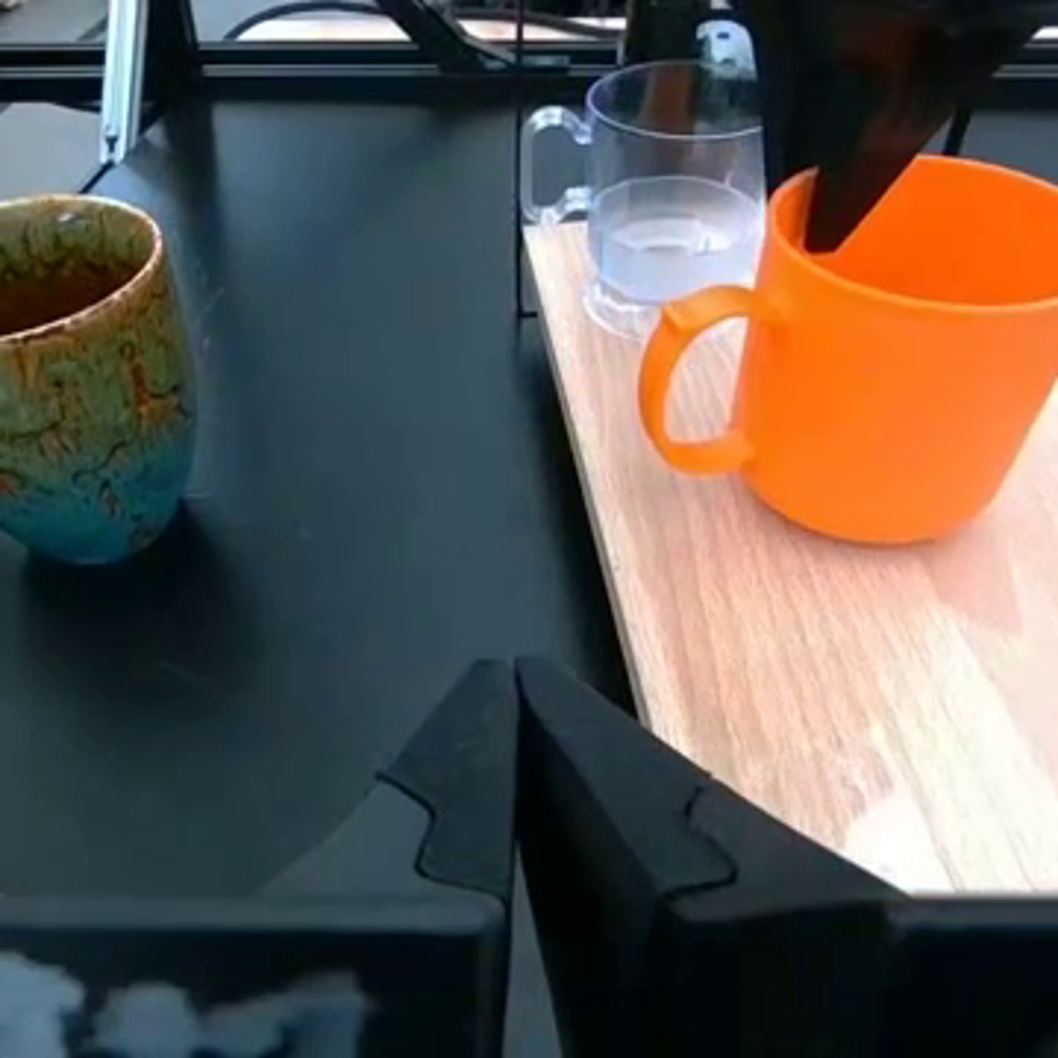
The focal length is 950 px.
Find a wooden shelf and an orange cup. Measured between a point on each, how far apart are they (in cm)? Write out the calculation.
Wooden shelf: pixel (1000, 706), depth ≈ 25.3 cm
Orange cup: pixel (915, 336), depth ≈ 23.0 cm
Difference across the image ≈ 10.1 cm
Depth difference = 25.3 - 23.0 = 2.3 cm
Straight-line distance = sqrt(difference across the image^2 + depth difference^2) = sqrt(10.1^2 + 2.3^2) = 10.4 cm
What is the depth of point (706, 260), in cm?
35.4
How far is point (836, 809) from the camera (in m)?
0.237
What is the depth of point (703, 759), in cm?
25.0
